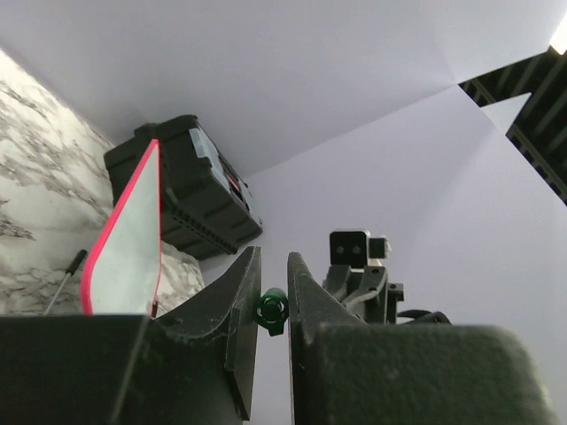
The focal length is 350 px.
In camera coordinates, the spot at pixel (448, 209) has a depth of 0.922 m.
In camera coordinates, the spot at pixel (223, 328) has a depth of 0.073 m.
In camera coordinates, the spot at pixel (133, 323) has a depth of 0.036 m.
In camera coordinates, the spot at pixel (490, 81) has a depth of 3.225 m.
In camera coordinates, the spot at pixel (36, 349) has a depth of 0.033 m.
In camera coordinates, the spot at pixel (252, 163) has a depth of 1.046 m.
